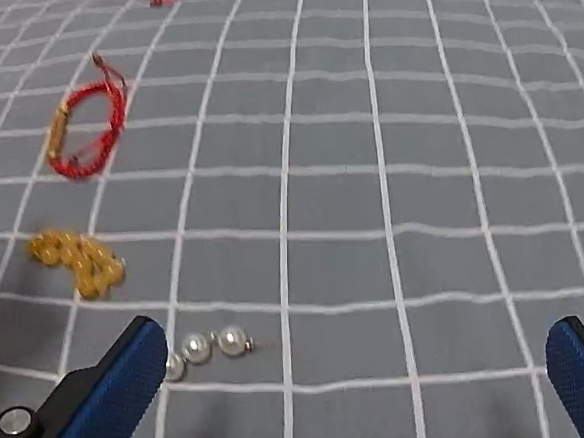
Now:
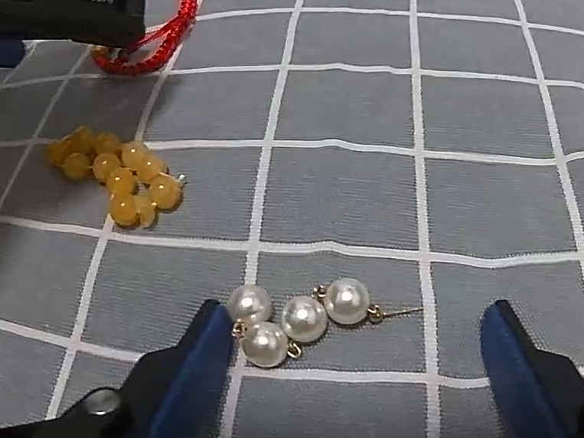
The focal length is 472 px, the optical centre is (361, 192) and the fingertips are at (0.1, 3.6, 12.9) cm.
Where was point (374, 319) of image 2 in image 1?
[250, 351]
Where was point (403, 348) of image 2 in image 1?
[269, 369]
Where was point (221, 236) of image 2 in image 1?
[151, 300]
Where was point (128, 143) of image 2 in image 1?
[84, 236]
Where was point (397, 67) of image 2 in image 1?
[271, 167]
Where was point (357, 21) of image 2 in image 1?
[244, 130]
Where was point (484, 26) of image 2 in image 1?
[342, 125]
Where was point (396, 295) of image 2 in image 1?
[265, 335]
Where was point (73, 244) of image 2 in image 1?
[54, 312]
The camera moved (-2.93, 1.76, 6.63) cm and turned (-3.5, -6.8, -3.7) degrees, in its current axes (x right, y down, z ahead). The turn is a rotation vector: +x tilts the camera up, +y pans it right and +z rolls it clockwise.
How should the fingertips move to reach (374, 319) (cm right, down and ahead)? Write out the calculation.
In image 1: (250, 351)
Lens distortion: too large to triangulate
Estimated depth ≈ 11.6 cm
Right of the camera = (x - centre x) × depth / focal length = (374 - 361) × 11.6 / 472 = 0.3 cm
Down from the camera = (y - centre y) × depth / focal length = (319 - 192) × 11.6 / 472 = 3.1 cm
Offset = (right, down, depth) - fingertips = (0.3, 3.1, 11.6) - (0.1, 3.6, 12.9) = (0.2, -0.5, -1.3) cm
Between the fingers? yes
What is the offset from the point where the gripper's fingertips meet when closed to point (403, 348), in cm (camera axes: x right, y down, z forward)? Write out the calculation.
In image 1: (269, 369)
Lens distortion: too large to triangulate
Estimated depth ≈ 11.2 cm
Right of the camera ≈ 1.0 cm
Down from the camera ≈ 3.9 cm
Offset = (right, down, depth) - fingertips = (1.0, 3.9, 11.2) - (0.1, 3.6, 12.9) = (0.9, 0.3, -1.7) cm
Between the fingers? yes
